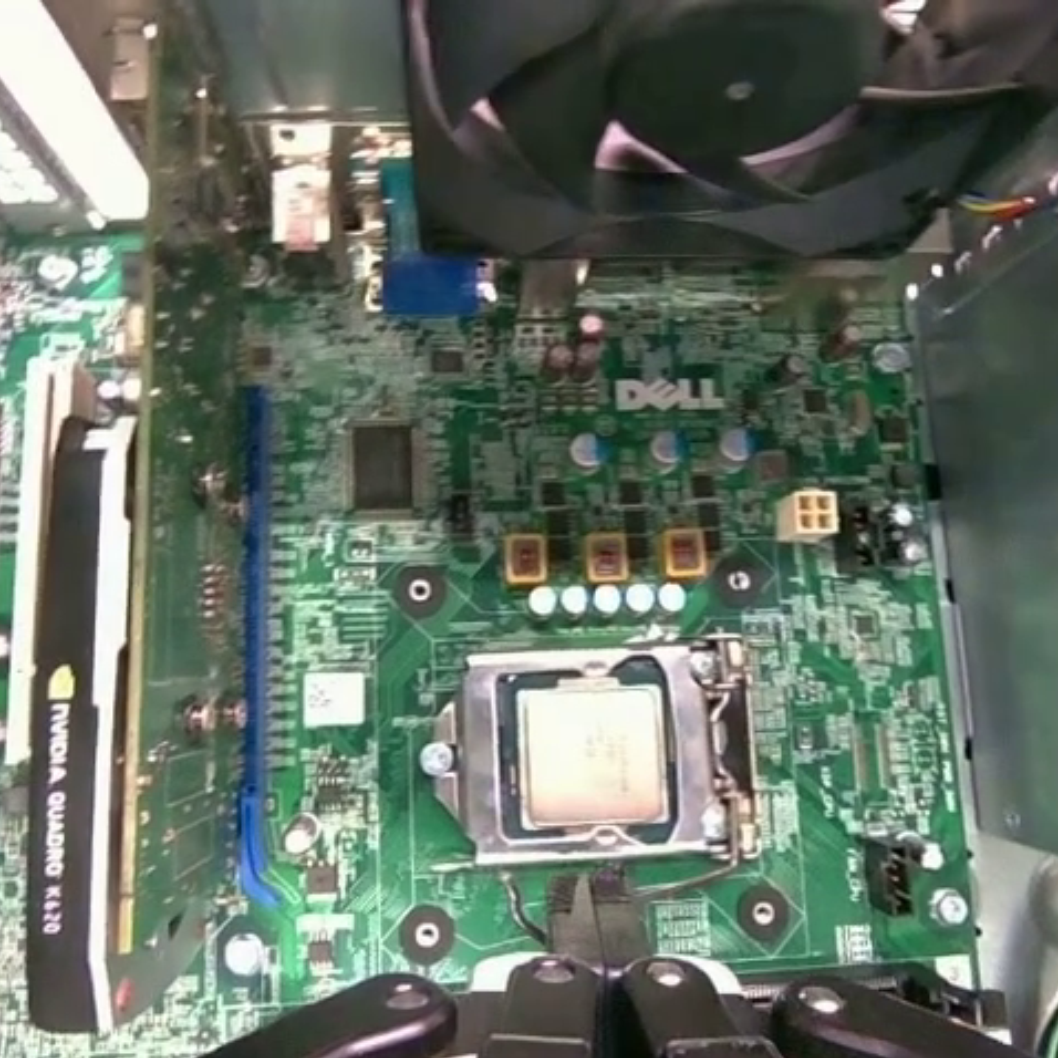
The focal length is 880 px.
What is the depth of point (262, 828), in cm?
18.0
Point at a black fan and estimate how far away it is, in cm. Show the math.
Pixel: (581, 127)
Edges: (415, 128), (1030, 128)
Size in pixels = 1030 - 415 = 615 px
True size ≈ 9.3 cm
Depth = focal length · true size / size in pixels = 880 · 9.3 / 615 = 13.3 cm
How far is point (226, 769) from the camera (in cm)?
16.8
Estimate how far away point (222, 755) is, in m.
0.166
